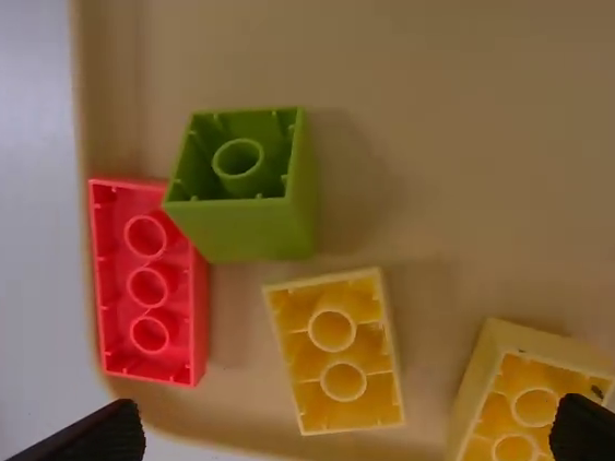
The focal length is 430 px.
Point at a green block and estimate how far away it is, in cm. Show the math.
Location: (239, 158)
Edges: (167, 190), (317, 181)
Span in pixels = √((317 − 167)² + (190 − 181)²) = 150 px
Real span ≈ 4.0 cm
Distance = focal length × real span ÷ span in pixels = 430 × 4.0 ÷ 150 = 11.5 cm
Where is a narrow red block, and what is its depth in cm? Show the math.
Location: (152, 278)
Edges: (95, 285), (206, 278)
Span in pixels = √((206 − 95)² + (285 − 278)²) = 111 px
Real span ≈ 3.5 cm
Distance = focal length × real span ÷ span in pixels = 430 × 3.5 ÷ 111 = 13.6 cm
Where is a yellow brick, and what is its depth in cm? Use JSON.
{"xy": [523, 368], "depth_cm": 12.1}
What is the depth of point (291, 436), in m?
0.16
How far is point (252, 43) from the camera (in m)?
0.12
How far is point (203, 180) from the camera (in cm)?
11.7
